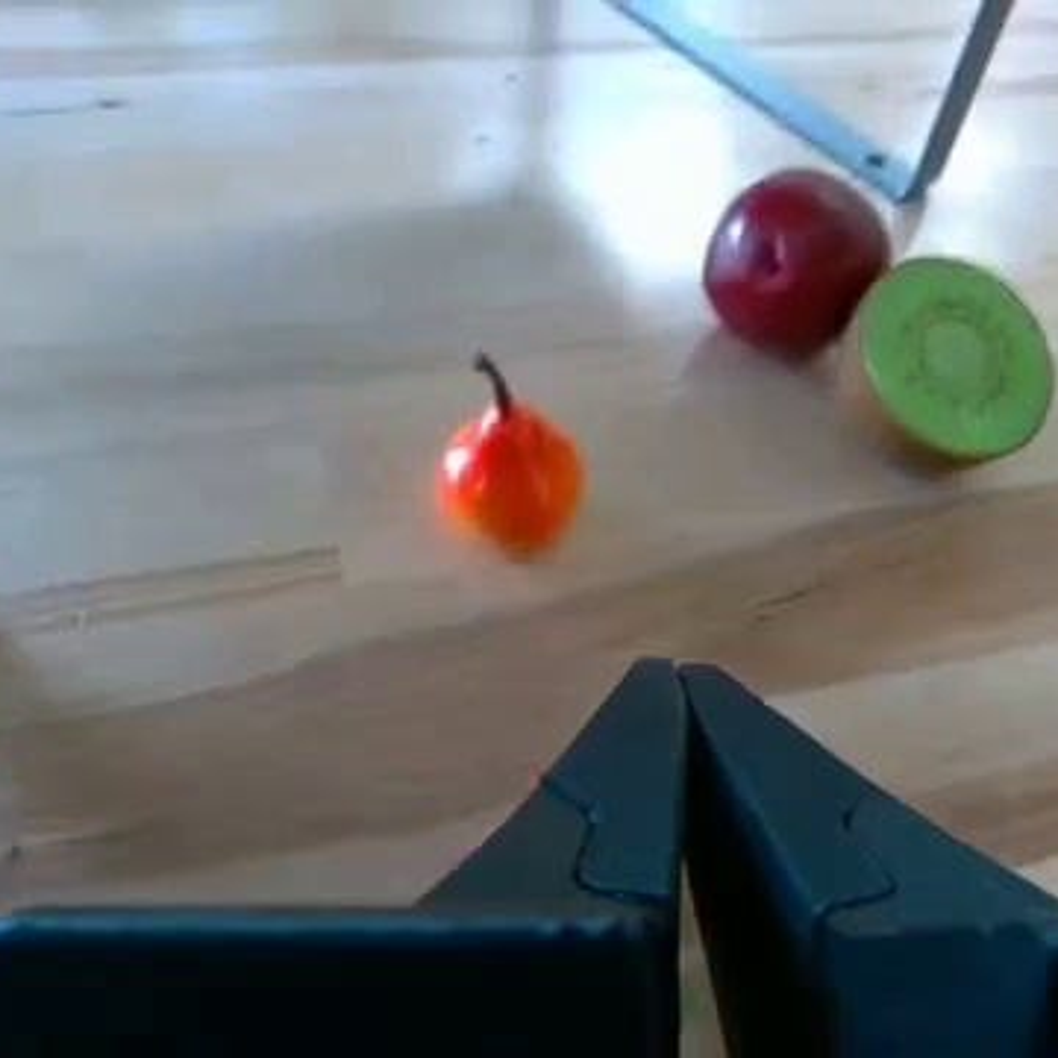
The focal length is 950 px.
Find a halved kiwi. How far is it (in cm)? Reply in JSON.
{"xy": [956, 360], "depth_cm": 22.1}
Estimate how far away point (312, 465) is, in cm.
22.6
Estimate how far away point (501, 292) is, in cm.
26.6
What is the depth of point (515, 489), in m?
0.20
